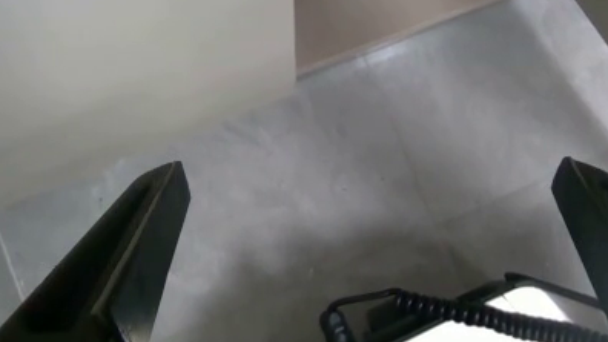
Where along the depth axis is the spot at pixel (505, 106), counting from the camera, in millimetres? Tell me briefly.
The depth of the spot at pixel (505, 106) is 723 millimetres.
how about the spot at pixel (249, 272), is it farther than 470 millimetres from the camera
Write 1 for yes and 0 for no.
1
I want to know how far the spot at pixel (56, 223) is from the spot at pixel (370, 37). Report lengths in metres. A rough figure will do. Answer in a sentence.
The distance of the spot at pixel (56, 223) from the spot at pixel (370, 37) is about 0.49 metres.
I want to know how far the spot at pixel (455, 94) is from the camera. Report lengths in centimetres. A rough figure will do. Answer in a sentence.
In this image, the depth of the spot at pixel (455, 94) is roughly 72 centimetres.
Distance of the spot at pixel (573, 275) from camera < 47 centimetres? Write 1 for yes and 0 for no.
0
